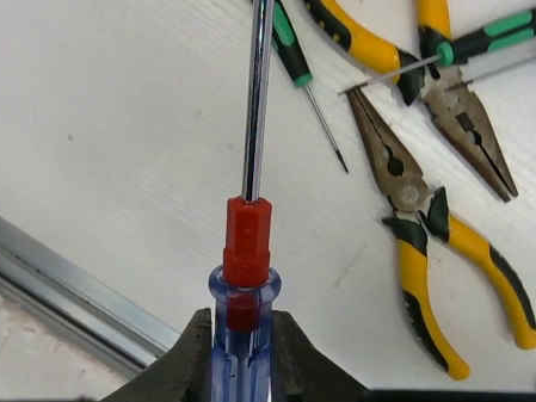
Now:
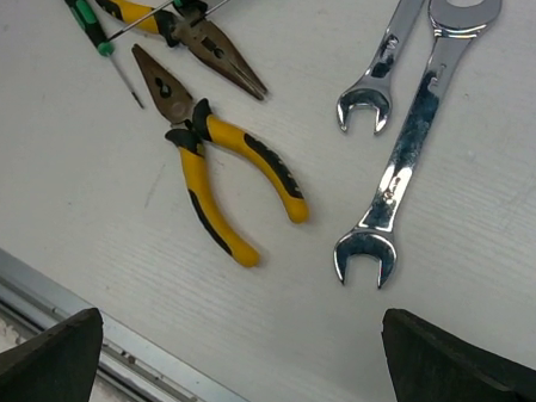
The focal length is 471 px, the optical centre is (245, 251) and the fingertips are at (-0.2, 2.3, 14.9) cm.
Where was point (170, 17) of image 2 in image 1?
[422, 72]
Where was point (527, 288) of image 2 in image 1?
out of view
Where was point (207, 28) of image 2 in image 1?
[467, 99]
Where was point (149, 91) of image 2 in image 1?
[367, 156]
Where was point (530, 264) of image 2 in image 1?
out of view
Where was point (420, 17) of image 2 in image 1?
out of view
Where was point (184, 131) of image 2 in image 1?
[414, 225]
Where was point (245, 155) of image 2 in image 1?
[483, 269]
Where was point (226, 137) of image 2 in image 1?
[469, 247]
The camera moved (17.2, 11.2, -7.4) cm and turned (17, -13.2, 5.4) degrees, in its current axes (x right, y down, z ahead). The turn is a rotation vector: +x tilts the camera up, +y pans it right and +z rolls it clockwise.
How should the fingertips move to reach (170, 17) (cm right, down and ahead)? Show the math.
Same point in image 1: (422, 72)
Lens distortion: small
Without the rotation = (422, 72) rotated by (-17, 13.2, -5.4) degrees = (528, 187)
Parallax in x = 528 − 170 = 358 px
Pixels from centre = 528 − 245 = 283 px
Depth = (focal length × move right − pixels from centre × move ahead) ÷ parallax = (471 × 17.2 − 283 × (-7.4)) ÷ 358 = (8101.2 − (-2094.2)) ÷ 358 = 10195.4 ÷ 358 = 28.5 cm
Right of the camera ≈ -4.6 cm
Down from the camera ≈ -14.3 cm
Offset = (right, down, depth) − fingertips = (-4.6, -14.3, 28.5) − (-0.2, 2.3, 14.9) = (-4.4, -16.6, 13.6) cm
Would closing now pinch that exact spot? no
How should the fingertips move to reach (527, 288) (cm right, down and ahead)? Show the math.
Same point in image 1: out of view, so can't triangulate
Depth by eye ≈ 22.4 cm
Right of the camera = (x − centre x) × depth ÷ focal length = (527 − 245) × 22.4 ÷ 471 = 13.4 cm
Down from the camera = (y − centre y) × depth ÷ focal length = (288 − 251) × 22.4 ÷ 471 = 1.8 cm
Offset = (right, down, depth) − fingertips = (13.4, 1.8, 22.4) − (-0.2, 2.3, 14.9) = (13.6, -0.5, 7.5) cm
Would closing now pinch that exact spot? no
